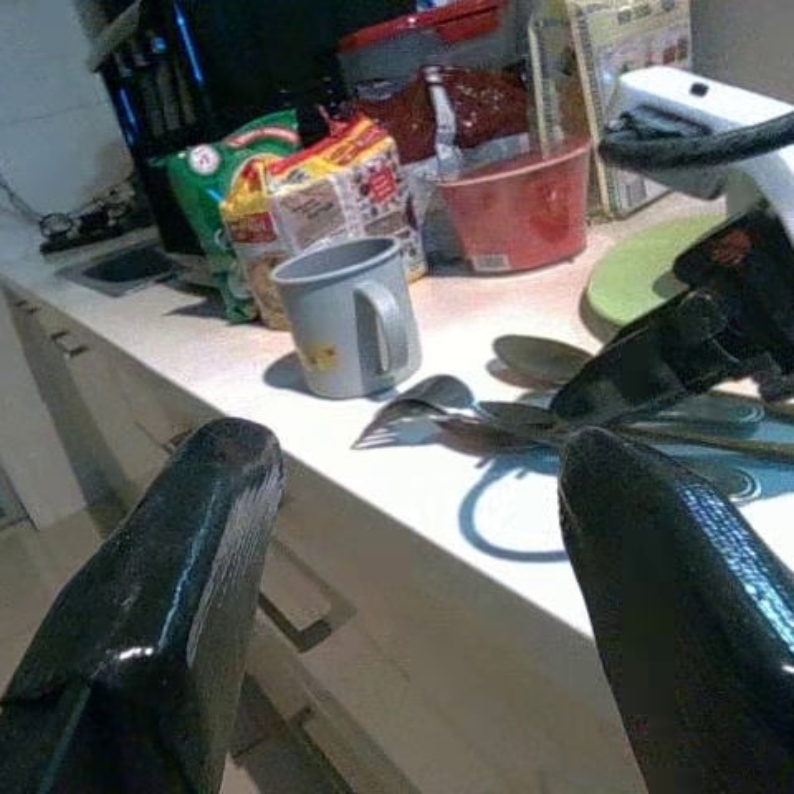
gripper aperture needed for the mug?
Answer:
74 mm.
